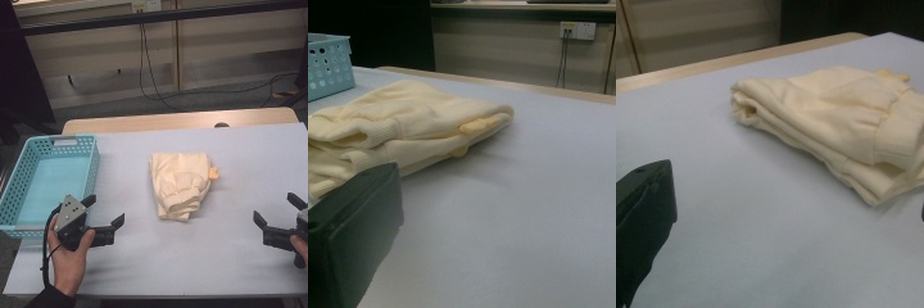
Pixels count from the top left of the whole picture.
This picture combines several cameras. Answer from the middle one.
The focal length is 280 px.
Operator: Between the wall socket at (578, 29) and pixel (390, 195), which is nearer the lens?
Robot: pixel (390, 195)
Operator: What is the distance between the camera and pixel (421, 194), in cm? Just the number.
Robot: 24.2
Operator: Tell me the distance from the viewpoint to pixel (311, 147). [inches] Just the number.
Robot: 9.9
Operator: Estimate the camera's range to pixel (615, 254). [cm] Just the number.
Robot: 16.4
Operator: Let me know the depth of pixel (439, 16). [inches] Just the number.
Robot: 65.6
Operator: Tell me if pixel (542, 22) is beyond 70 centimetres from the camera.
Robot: yes
